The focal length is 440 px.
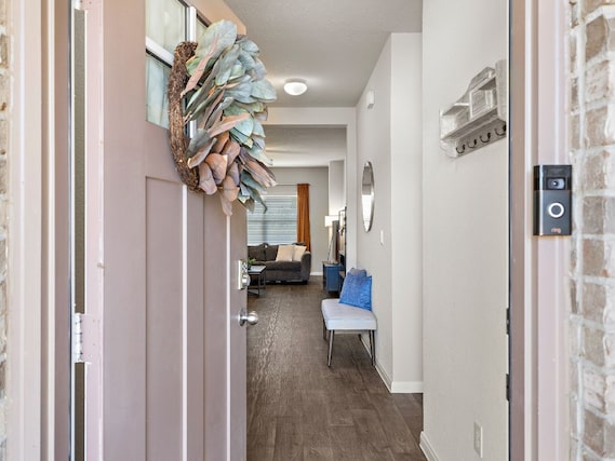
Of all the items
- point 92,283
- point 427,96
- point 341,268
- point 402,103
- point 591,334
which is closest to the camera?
point 591,334

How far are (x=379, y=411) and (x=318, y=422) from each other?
457 millimetres

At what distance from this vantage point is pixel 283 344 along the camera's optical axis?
4539 mm

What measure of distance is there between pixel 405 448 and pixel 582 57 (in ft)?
7.36

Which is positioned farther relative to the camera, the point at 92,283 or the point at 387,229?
the point at 387,229

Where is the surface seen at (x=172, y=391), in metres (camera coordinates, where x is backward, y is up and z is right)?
(-1.18, -0.44, -0.37)

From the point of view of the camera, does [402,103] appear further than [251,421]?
Yes

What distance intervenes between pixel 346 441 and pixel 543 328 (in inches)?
78.6

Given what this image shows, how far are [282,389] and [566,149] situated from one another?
2915 millimetres

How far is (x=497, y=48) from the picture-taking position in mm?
1516

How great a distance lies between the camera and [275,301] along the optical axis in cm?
709

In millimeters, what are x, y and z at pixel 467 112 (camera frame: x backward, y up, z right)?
(-1706, 455, 617)

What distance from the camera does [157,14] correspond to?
1.16 meters

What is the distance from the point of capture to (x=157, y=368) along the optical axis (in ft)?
3.63

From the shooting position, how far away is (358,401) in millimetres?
3131

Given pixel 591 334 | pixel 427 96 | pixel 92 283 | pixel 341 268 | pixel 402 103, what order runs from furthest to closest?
pixel 341 268 > pixel 402 103 > pixel 427 96 > pixel 92 283 > pixel 591 334

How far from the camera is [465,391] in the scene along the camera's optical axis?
1.82 meters

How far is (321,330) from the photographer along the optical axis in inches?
203

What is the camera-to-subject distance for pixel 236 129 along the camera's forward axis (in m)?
1.19

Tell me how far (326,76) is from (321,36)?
96 cm

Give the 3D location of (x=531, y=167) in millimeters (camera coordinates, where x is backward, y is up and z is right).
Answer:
(-839, 119, 423)

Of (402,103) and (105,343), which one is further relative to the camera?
(402,103)

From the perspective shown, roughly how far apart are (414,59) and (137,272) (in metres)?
3.01
